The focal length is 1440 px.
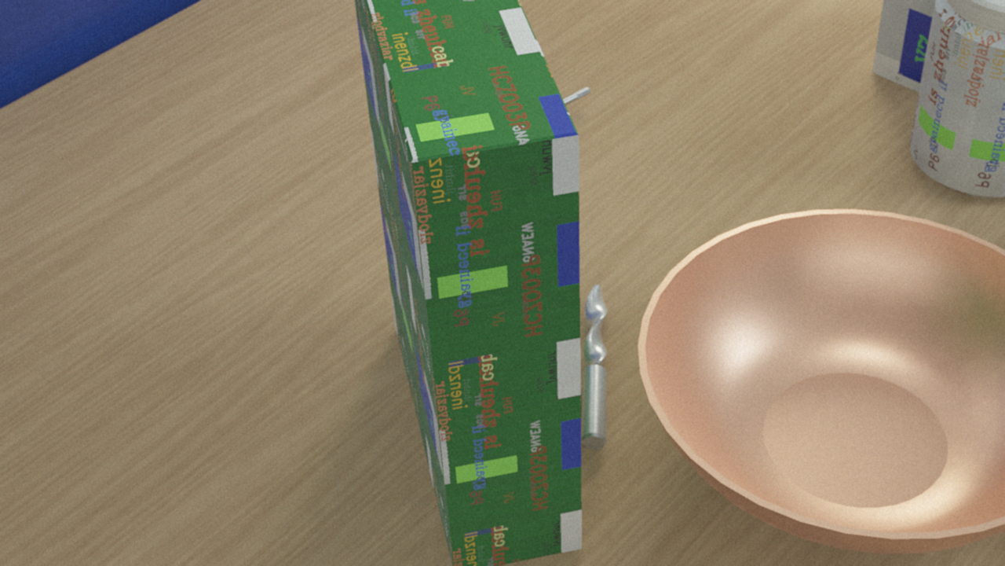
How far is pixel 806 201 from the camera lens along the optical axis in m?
0.778

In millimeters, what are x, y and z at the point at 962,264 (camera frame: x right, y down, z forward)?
(214, -9, 670)

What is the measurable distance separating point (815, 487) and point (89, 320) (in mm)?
367

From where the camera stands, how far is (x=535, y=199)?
481 millimetres

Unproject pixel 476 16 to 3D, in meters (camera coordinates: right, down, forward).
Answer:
(-0.010, -0.096, 0.522)

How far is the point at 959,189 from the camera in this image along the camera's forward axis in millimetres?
770

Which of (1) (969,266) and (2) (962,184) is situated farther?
(2) (962,184)

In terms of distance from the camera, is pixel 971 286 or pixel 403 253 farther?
pixel 971 286

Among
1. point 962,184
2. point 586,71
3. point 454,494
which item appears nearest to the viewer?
point 454,494

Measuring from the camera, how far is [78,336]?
0.723 meters

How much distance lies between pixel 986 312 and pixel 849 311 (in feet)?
0.205

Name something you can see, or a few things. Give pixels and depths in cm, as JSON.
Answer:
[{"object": "bowl", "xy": [839, 376], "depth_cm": 67.5}]

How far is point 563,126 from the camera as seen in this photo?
47.0 cm

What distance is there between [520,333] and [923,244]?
25.0 cm

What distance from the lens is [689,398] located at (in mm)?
645

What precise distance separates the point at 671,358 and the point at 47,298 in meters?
0.327

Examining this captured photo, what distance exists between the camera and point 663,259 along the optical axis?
2.453 ft

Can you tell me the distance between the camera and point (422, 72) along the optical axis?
49.7 cm
